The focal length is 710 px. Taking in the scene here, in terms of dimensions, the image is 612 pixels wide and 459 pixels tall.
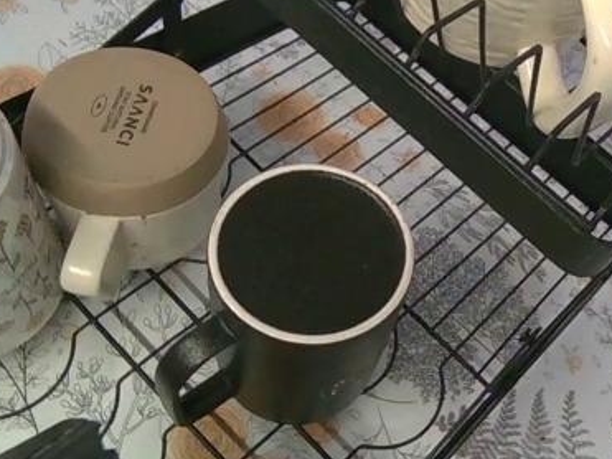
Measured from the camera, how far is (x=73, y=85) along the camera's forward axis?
360 mm

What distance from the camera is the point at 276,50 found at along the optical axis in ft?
1.72

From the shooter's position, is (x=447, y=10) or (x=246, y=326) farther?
(x=246, y=326)

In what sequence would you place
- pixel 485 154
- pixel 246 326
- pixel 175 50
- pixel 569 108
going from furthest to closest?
pixel 175 50 > pixel 246 326 > pixel 569 108 > pixel 485 154

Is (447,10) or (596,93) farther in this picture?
(447,10)

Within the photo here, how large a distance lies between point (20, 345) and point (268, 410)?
0.424 ft

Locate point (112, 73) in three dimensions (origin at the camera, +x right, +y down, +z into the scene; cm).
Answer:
(-9.1, -7.6, 36.5)

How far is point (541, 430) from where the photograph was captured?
0.40m

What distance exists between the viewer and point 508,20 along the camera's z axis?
22.5cm

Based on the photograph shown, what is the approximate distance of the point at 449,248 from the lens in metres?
0.46

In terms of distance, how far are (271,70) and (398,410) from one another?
25.7cm

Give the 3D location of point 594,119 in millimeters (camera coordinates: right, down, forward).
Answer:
(91, -35, 212)

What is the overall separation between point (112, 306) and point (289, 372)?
157 millimetres

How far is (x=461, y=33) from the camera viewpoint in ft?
0.79

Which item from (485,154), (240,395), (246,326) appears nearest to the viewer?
(485,154)

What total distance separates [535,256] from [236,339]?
0.813 feet

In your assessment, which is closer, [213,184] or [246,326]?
[246,326]

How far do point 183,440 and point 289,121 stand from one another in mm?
218

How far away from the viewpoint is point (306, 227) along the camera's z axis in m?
0.30

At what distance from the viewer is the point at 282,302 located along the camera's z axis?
0.28 m

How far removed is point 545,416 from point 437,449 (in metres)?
0.10

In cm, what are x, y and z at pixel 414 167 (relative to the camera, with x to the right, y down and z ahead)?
(7.6, -4.3, 48.3)

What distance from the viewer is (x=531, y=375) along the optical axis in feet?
1.36
